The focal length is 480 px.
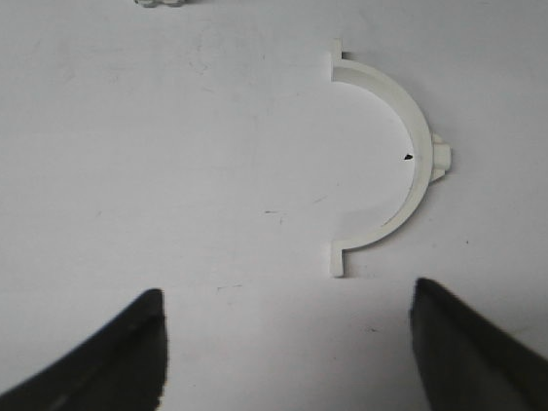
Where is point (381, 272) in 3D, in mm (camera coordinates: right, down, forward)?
(66, 41, 297)

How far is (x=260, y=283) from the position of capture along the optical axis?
0.298m

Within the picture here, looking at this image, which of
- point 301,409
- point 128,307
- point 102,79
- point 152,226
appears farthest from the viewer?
point 102,79

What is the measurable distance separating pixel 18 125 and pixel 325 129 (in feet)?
0.673

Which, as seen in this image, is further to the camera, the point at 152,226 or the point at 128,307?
the point at 152,226

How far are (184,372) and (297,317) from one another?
74 mm

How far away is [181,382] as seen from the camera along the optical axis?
28.9cm

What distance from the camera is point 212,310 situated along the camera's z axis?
0.296 metres

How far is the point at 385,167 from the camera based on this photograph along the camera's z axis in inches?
12.20

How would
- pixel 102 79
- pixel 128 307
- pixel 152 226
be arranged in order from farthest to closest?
pixel 102 79 > pixel 152 226 > pixel 128 307

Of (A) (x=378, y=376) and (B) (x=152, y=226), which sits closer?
(A) (x=378, y=376)

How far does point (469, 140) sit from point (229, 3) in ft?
0.626

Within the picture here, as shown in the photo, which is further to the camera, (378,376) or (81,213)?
(81,213)

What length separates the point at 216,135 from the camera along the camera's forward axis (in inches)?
12.54

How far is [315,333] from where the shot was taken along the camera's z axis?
0.954ft

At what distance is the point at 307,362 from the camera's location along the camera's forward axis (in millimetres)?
288

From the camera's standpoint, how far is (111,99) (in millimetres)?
326

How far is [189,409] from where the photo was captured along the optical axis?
28.6 cm

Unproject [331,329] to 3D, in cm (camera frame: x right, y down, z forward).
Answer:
(3.5, 7.5, 29.1)

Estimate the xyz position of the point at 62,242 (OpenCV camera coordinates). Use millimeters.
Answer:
(-133, 23, 308)

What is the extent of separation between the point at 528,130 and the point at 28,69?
33.8cm

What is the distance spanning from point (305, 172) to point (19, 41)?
0.719ft

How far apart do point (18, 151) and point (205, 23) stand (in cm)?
15.2
